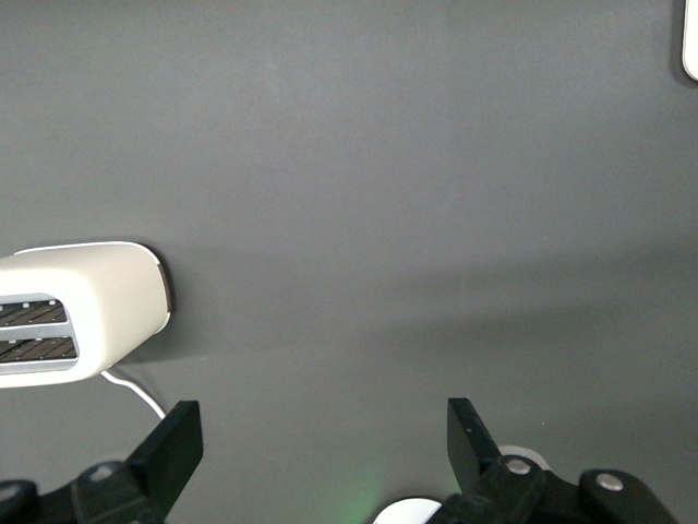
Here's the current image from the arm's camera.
The toaster at (x=77, y=312) lies roughly 39 cm from the fingertips.
